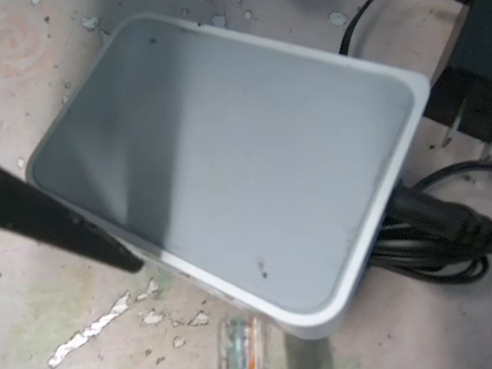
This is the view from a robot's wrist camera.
the switch depth estimate (cm) ... 10.2
width across the switch (cm) ... 6.9
